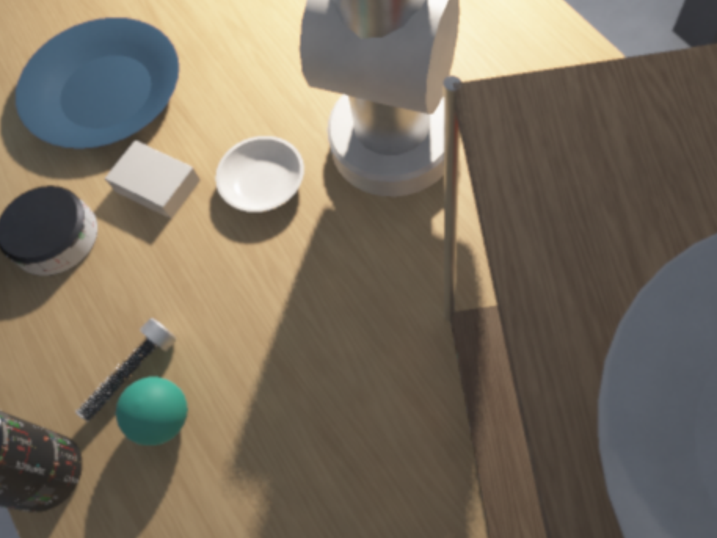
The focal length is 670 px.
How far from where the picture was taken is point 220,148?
723mm

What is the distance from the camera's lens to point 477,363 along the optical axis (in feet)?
1.896

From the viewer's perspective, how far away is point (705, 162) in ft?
0.963

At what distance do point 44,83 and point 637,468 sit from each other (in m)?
0.750

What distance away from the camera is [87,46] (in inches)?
31.10

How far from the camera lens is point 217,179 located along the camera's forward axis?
68.1 centimetres

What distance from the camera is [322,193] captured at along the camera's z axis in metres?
0.684

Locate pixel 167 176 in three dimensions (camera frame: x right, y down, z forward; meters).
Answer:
(-0.187, -0.091, 0.684)

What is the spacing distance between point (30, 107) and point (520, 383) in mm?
675

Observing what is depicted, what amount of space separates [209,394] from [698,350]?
45.2 cm

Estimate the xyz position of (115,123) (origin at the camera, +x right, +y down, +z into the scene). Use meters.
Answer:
(-0.258, -0.155, 0.747)

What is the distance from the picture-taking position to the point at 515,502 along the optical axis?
0.525 m

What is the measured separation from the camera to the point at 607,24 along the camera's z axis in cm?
174.3

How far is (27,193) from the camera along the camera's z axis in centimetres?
68.1

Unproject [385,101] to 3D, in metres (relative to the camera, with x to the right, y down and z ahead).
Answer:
(0.023, -0.139, 0.563)
